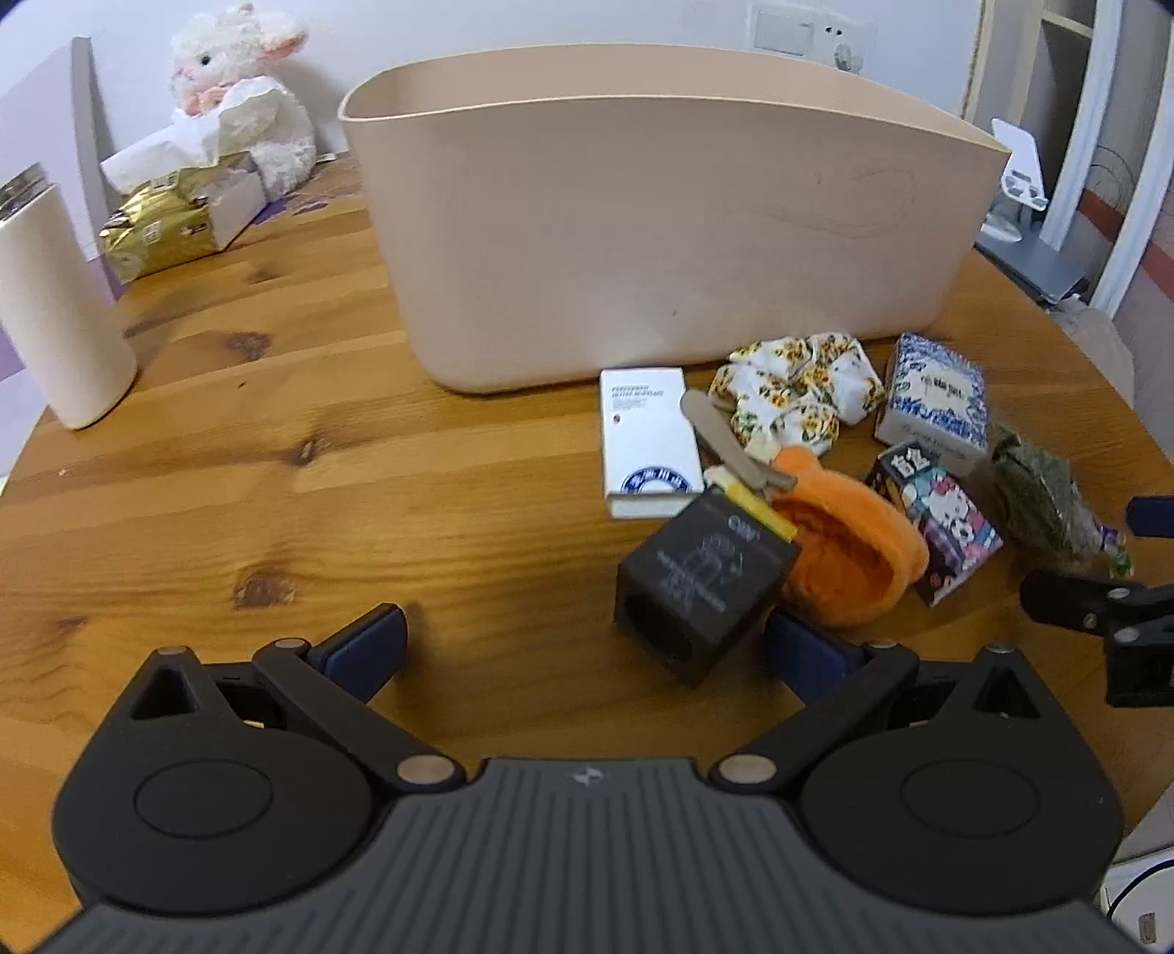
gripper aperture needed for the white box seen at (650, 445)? 3.2cm, roughly.
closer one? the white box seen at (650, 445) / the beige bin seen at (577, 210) The closer one is the beige bin.
